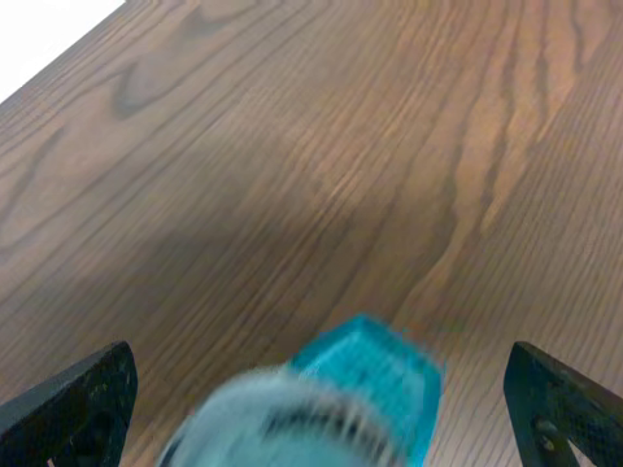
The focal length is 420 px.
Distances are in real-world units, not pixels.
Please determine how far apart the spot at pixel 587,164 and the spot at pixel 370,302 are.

Roughly 16.1 centimetres in a straight line.

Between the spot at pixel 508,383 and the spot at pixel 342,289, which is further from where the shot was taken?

The spot at pixel 342,289 is the farther one.

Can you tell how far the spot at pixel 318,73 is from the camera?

It's 31.3 centimetres away.

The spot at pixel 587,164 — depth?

I'd say 25.6 centimetres.

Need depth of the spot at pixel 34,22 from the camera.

That's 31.6 centimetres.

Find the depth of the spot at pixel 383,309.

Approximately 23.1 centimetres.

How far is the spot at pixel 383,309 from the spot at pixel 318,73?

My estimate is 18.4 centimetres.

